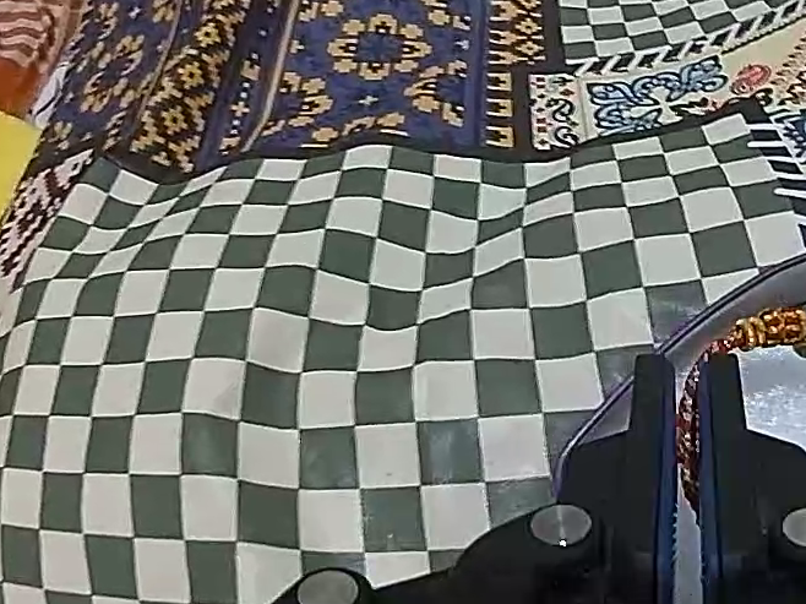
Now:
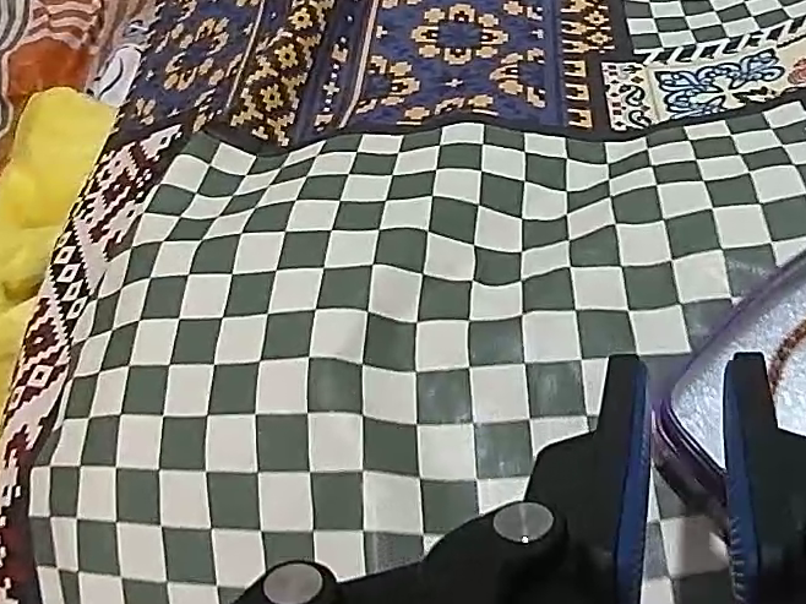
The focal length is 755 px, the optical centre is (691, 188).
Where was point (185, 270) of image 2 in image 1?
[69, 311]
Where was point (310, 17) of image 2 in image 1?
[217, 33]
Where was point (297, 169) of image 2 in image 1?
[192, 199]
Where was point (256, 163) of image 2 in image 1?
[156, 191]
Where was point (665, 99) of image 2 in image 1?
[596, 114]
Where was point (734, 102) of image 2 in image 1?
[670, 115]
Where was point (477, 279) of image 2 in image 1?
[369, 323]
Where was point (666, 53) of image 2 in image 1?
[601, 62]
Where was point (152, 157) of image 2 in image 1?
[63, 184]
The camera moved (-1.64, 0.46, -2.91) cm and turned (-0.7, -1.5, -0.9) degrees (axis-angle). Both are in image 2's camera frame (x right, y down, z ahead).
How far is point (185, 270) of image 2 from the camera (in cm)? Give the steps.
In image 1: (69, 311)
Lens distortion: too large to triangulate
Depth by eye ≈ 18.4 cm
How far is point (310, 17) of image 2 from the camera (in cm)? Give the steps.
In image 1: (217, 33)
Lens distortion: too large to triangulate
Depth by eye ≈ 26.9 cm
